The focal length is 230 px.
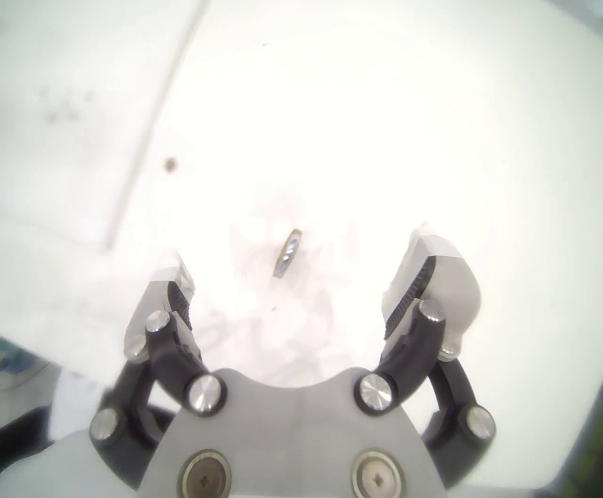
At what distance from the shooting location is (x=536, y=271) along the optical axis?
0.233 m

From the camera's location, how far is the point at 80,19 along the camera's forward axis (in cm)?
20.9

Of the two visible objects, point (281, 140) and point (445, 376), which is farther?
point (281, 140)

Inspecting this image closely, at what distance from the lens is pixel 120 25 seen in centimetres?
21.2

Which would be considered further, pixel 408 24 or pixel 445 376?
pixel 408 24

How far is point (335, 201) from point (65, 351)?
0.325 meters

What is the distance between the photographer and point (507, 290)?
23.3 cm

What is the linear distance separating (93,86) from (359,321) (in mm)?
365

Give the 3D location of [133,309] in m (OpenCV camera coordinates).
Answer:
(-0.168, 0.070, 0.221)

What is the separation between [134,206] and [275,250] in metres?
0.147

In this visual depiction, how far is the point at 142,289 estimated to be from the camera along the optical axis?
221 millimetres

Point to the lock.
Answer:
(287, 254)

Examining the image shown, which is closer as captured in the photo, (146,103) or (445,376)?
(445,376)

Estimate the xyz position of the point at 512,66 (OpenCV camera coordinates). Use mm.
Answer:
(239, -194, 228)

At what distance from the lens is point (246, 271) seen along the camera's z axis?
0.739 ft

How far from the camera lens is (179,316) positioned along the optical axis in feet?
0.297

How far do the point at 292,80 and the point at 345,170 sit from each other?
0.343ft

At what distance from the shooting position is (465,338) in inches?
9.17
